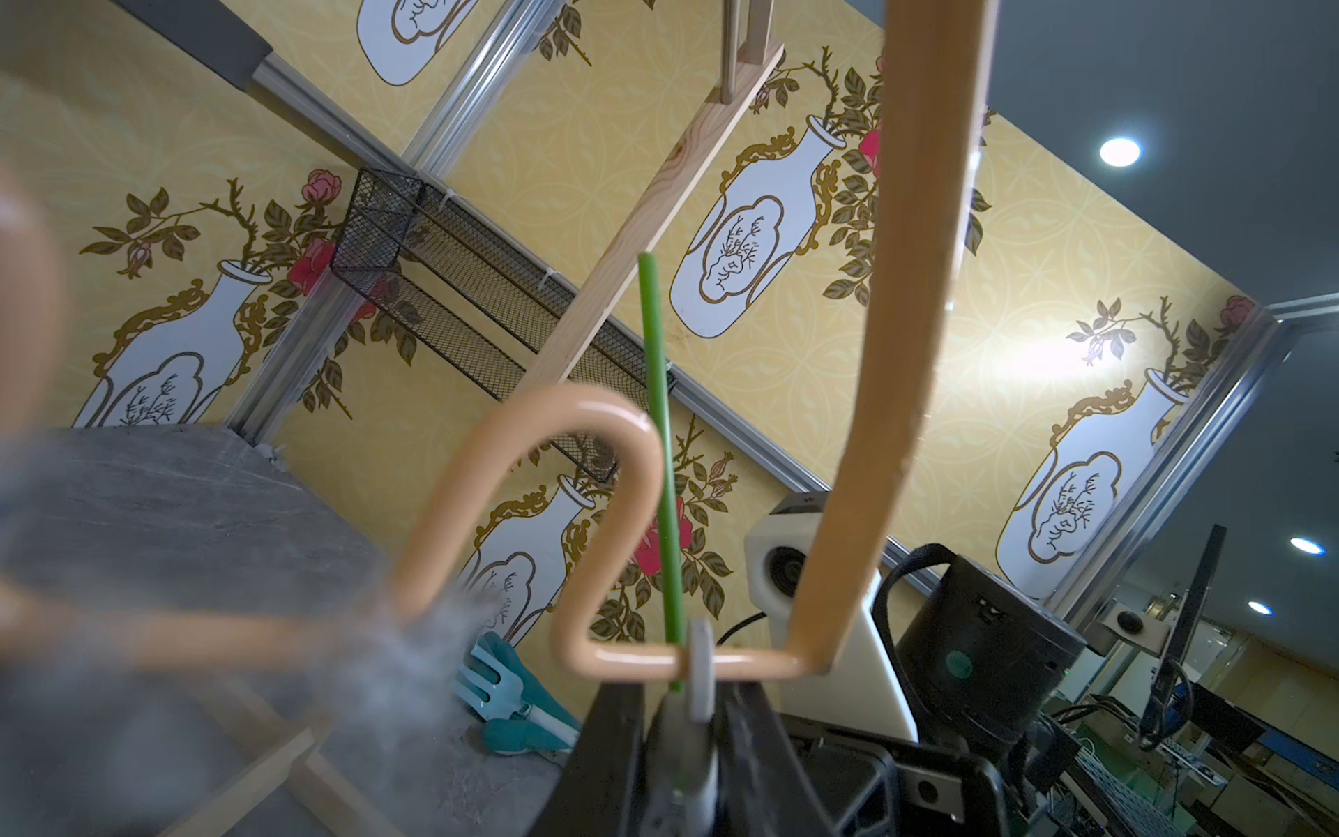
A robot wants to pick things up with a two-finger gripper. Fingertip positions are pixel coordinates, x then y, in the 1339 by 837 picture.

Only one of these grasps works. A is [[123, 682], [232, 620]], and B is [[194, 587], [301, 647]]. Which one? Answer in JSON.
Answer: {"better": "A", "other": "misses"}

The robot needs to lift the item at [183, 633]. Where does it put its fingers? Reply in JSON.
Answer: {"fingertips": [[149, 613], [268, 679]]}

